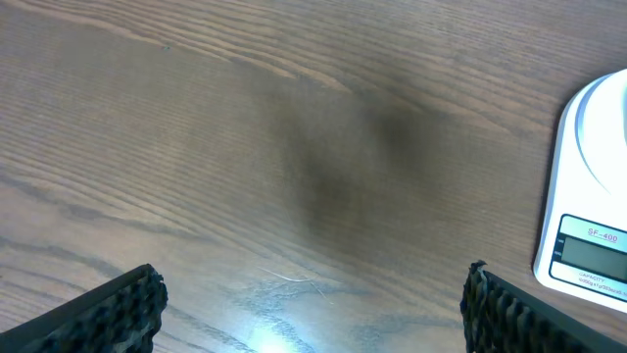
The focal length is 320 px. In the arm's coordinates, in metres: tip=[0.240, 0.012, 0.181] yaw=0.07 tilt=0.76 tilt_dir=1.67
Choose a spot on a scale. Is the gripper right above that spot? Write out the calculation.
Scale: at (580, 266)
Going straight down, the gripper lands at: (320, 281)
Gap right in the picture ≈ 0.214 m
Gap up in the picture ≈ 0.014 m
Picture right, in the arm's axes = (cos(yaw), sin(yaw)) = (cos(0.07), sin(0.07)) = (0.998, 0.070)
Picture up, in the arm's axes = (-sin(yaw), cos(yaw)) = (-0.070, 0.998)
Move = gap right × picture right + gap up × picture up = 0.214 × (0.998, 0.070) + 0.014 × (-0.070, 0.998) = (0.213, 0.029) m
Goal = tip + move = (0.240, 0.012) + (0.213, 0.029) = (0.453, 0.041) m
Length of the move = √(0.213² + 0.029²) = 0.215 m
Lined up (within 0.02 m)? 0.215 ≥ 0.02, so no
